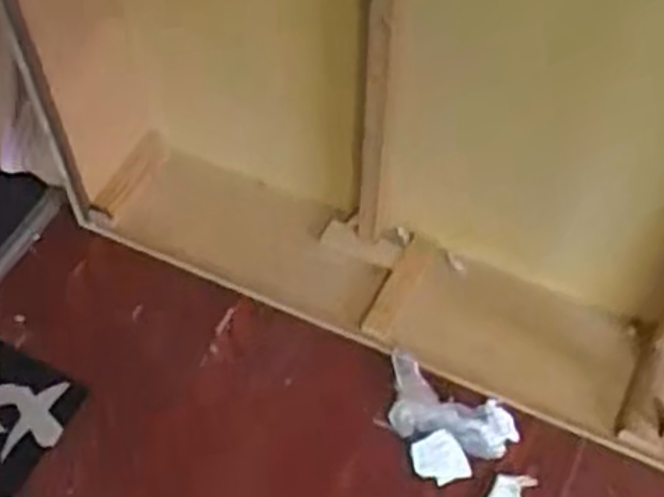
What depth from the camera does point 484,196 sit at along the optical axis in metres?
1.577

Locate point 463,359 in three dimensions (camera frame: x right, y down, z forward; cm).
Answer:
(20.7, 17.7, 145.2)

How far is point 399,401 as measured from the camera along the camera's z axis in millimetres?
1426

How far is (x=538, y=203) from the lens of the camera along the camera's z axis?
1576 mm

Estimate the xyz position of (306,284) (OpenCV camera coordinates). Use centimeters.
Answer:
(-4.3, 6.0, 152.4)

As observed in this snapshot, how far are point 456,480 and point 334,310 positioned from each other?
1.101 feet

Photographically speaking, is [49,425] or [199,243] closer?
[49,425]

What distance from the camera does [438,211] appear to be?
5.149ft

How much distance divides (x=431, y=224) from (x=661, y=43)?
0.465 meters

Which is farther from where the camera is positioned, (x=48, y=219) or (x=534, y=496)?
(x=48, y=219)

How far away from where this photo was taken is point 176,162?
1665 millimetres

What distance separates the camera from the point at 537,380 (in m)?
1.429

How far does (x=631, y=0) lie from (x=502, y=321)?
0.544 meters

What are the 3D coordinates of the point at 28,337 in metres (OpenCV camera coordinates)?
(-0.533, 0.156, 1.542)

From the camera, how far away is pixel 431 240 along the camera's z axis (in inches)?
62.20

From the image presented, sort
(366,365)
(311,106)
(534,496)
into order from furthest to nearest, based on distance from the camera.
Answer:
(311,106) > (366,365) > (534,496)

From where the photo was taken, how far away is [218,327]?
150.6 cm

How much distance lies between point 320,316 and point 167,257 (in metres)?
0.287

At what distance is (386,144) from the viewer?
153.5cm

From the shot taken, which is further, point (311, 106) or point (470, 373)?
point (311, 106)

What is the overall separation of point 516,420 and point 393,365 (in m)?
0.207

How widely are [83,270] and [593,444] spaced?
883mm

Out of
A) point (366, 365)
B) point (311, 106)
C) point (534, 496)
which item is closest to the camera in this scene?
point (534, 496)
